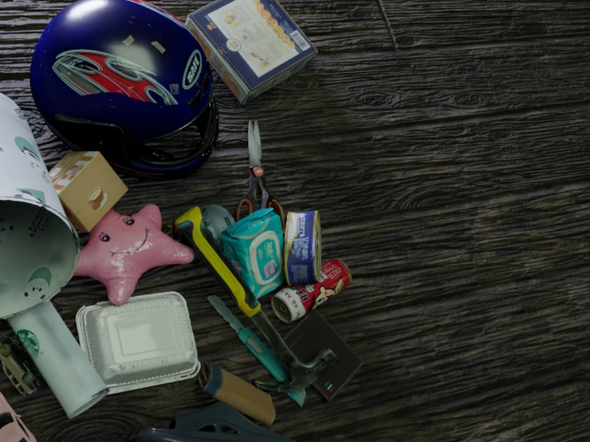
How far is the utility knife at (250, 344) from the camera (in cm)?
118.6
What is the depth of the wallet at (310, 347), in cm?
121.3
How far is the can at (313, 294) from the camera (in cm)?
122.8
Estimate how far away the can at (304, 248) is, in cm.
121.8
